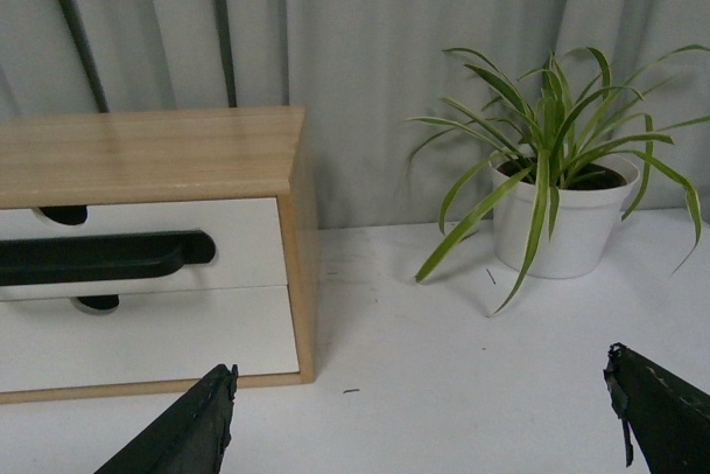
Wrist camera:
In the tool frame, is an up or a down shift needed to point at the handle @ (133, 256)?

Go down.

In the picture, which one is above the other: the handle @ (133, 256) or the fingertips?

The handle @ (133, 256) appears above the fingertips in the picture.

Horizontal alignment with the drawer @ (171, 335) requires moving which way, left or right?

My answer: left.

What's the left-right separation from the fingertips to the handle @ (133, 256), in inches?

Looks like 7.2 in left.

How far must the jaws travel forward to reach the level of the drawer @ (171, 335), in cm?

Still 25.1 cm.

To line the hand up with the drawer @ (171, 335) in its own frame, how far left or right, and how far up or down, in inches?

It's 7.2 in left and 7.7 in down.

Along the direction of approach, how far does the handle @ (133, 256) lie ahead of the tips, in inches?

9.0 in forward.

